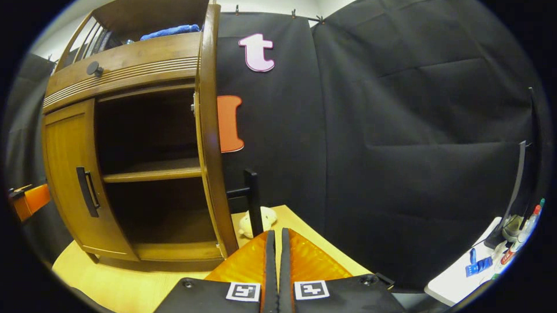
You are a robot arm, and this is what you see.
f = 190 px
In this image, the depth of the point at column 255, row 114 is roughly one thousand thirty-seven millimetres.
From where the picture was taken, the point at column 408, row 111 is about six hundred thirty-three millimetres away.
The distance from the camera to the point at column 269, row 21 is nine hundred ninety-three millimetres.
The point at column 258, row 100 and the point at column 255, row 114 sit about ninety-seven millimetres from each other.
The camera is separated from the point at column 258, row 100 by one thousand thirty-two millimetres.
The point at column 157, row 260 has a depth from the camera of four hundred twenty-eight millimetres.
